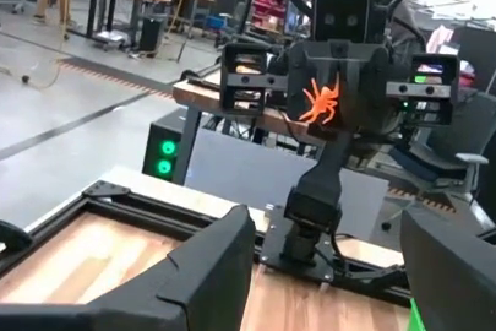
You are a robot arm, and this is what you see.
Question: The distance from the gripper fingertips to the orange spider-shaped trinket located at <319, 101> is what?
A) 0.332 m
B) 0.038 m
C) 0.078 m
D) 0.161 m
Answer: D) 0.161 m

